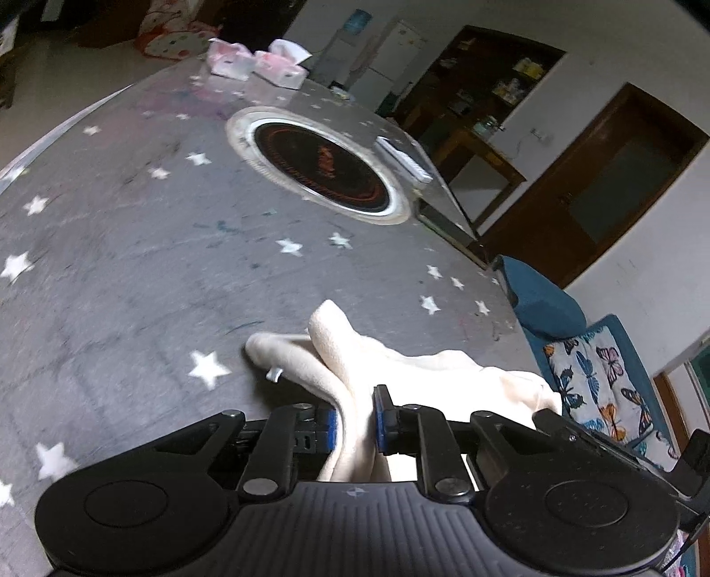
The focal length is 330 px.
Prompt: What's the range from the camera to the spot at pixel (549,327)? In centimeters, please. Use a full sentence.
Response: The z-distance from the camera to the spot at pixel (549,327) is 134 centimeters.

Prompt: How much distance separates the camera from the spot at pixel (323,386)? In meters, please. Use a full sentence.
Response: In camera coordinates, the spot at pixel (323,386) has a depth of 0.15 meters.

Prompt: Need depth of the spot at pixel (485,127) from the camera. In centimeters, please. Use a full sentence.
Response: The distance between the lens and the spot at pixel (485,127) is 244 centimeters.

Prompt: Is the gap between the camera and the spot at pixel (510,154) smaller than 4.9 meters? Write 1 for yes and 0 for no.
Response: 1

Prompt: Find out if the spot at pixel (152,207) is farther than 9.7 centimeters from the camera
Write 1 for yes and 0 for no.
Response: 1

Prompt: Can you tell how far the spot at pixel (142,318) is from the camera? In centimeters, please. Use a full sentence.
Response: The z-distance from the camera to the spot at pixel (142,318) is 17 centimeters.

